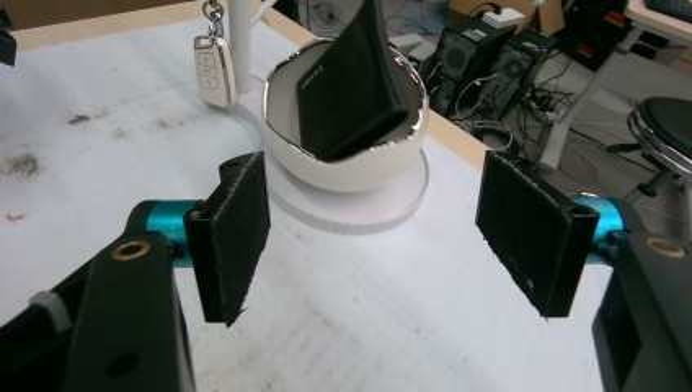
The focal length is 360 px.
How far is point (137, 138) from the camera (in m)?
0.330
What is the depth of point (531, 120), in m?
1.703
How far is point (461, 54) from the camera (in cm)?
139.4
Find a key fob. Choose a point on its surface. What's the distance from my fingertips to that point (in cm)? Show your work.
Where the fingertips would meet: pixel (373, 216), depth ≈ 11.2 cm
Key fob: pixel (214, 75), depth ≈ 33.6 cm
Forward = object depth − fingertip depth = 33.6 − 11.2 = 22.4 cm
Right of the fingertips ≈ -13.3 cm
Down from the fingertips ≈ -12.0 cm
Total distance = √(forward² + right² + down²) = √(22.4² + (-13.3)² + (-12.0)²) = 28.7 cm
